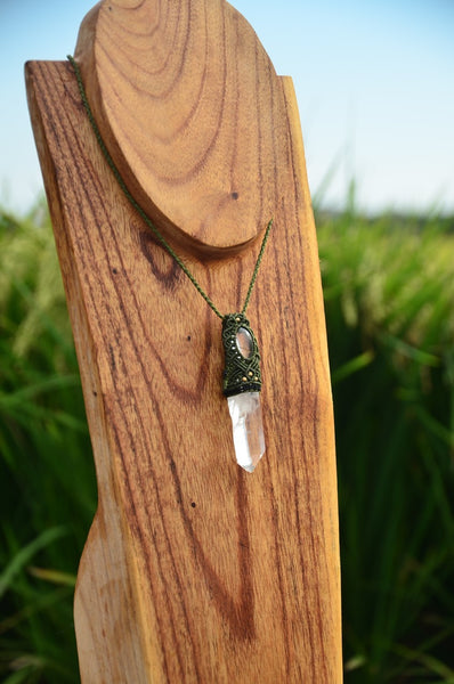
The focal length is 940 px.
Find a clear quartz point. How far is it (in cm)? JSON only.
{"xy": [246, 429], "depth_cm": 35.3}
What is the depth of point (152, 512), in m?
0.35
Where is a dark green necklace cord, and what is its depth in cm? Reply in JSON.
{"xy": [143, 212], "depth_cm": 36.0}
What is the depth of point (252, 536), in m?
0.36
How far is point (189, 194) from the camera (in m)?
0.36
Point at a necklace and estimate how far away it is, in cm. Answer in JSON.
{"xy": [232, 328], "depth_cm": 35.9}
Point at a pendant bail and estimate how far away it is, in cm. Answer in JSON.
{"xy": [240, 356], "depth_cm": 35.4}
